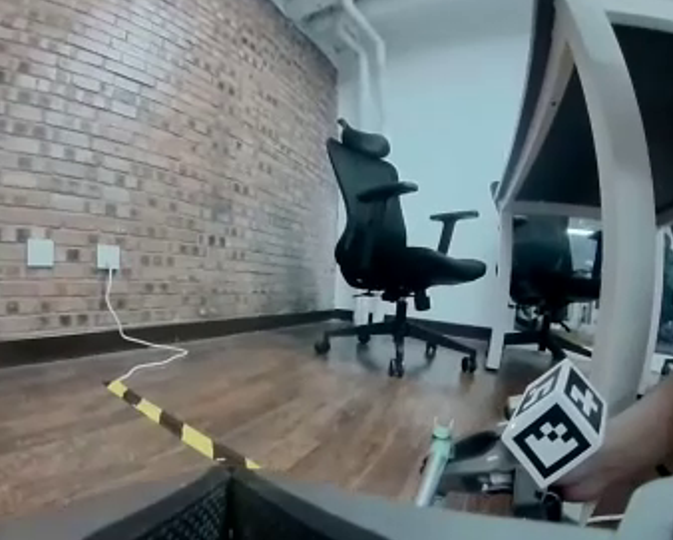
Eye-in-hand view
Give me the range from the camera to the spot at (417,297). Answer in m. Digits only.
1.30
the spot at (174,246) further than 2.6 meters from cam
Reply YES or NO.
NO
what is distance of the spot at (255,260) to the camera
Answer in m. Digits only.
1.68
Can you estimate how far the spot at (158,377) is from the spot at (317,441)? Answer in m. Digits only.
0.51
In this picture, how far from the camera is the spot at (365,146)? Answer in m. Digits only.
1.62
